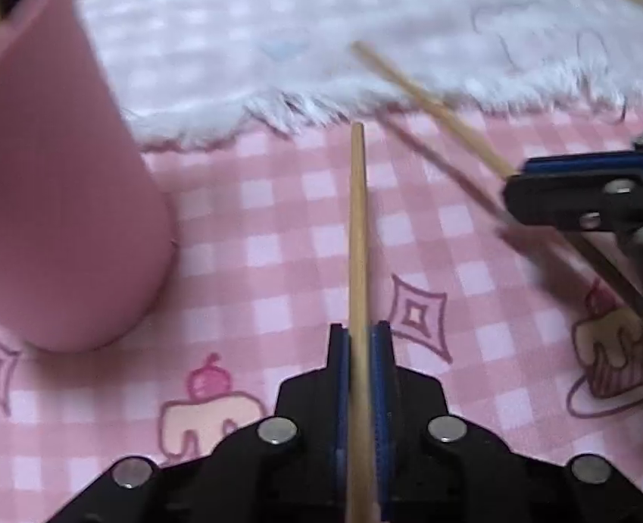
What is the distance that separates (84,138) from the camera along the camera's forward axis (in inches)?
3.82

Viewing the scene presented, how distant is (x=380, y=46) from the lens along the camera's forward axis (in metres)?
0.21

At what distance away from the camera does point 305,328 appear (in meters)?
0.15

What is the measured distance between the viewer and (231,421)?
0.14 metres

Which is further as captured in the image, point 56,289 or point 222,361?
point 222,361

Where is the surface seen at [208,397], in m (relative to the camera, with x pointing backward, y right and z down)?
(-0.144, -0.037, 0.044)

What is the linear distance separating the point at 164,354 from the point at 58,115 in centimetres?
8.9

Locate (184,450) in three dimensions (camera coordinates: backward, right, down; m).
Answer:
(-0.136, -0.044, 0.060)

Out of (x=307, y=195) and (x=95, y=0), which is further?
(x=95, y=0)

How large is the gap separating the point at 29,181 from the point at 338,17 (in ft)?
0.62

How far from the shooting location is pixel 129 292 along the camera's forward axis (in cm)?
14.2

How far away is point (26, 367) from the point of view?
14.4cm

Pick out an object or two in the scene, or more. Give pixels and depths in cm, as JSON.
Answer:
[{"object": "pink cup", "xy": [47, 184], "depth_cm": 9.0}, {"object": "pink checked tablecloth", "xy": [274, 260], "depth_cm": 16.4}, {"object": "wooden chopstick", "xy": [358, 230], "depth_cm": 14.5}]

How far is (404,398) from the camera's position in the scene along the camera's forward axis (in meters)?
0.10

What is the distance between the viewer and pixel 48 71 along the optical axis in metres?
0.08

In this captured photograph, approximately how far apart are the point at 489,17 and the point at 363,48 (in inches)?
3.26

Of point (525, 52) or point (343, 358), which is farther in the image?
point (525, 52)

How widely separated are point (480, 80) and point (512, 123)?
0.03 metres
